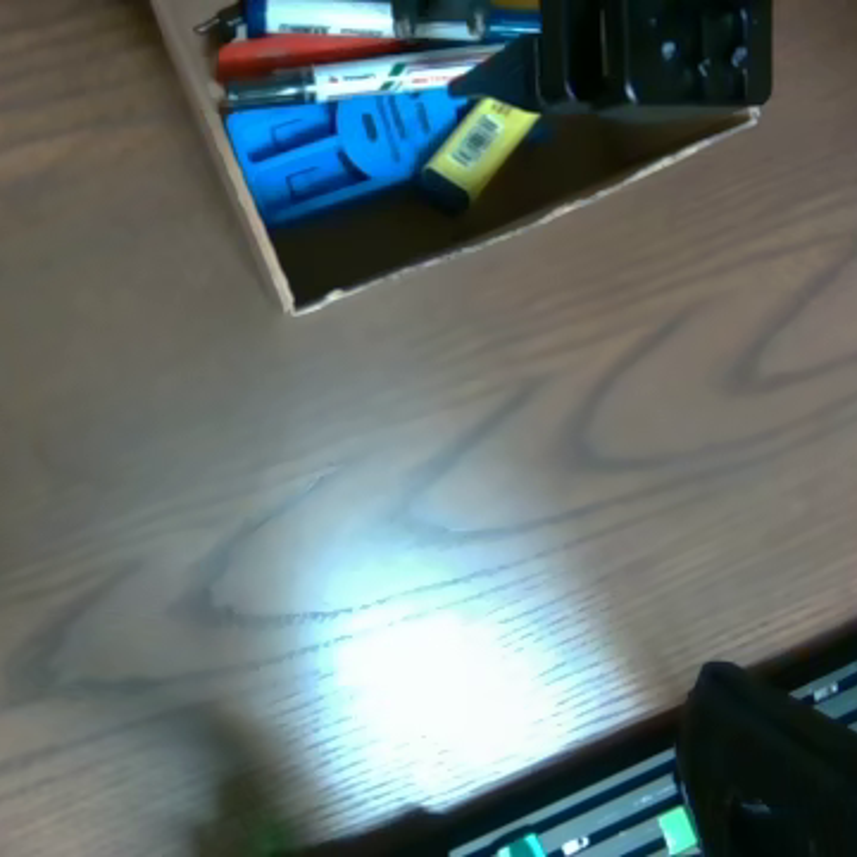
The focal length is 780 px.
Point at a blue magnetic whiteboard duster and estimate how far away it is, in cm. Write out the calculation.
Position in the image: (322, 153)
Edge pixels: (345, 100), (358, 199)
Size in pixels = sqrt((358 - 345)**2 + (199 - 100)**2) = 100 px
Actual size ~ 4.2 cm
Distance = focal length * actual size / size in pixels = 780 * 4.2 / 100 = 32.8 cm
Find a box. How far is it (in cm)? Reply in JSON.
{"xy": [353, 248], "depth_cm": 37.2}
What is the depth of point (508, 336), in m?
0.39
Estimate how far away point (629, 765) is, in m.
0.41
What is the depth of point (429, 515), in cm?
39.6
